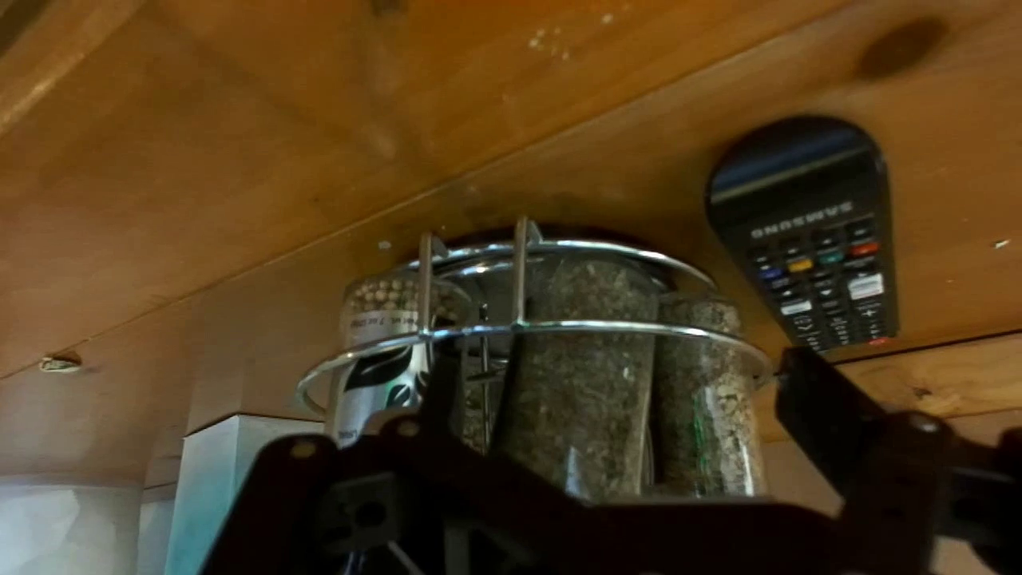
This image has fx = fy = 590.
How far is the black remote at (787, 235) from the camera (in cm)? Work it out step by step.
True span ≈ 4.6 cm
Edge pixels: (723, 242), (890, 225)
Span in pixels = √((890 - 723)² + (242 - 225)²) = 168 px
Depth = focal length × true span / span in pixels = 590 × 4.6 / 168 = 16.2 cm
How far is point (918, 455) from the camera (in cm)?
10.1
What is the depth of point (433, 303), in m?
0.18
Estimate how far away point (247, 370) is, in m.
0.32
